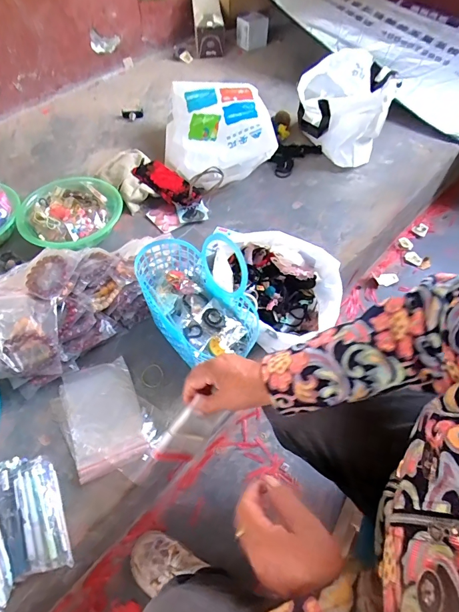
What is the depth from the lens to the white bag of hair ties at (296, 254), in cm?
76.3
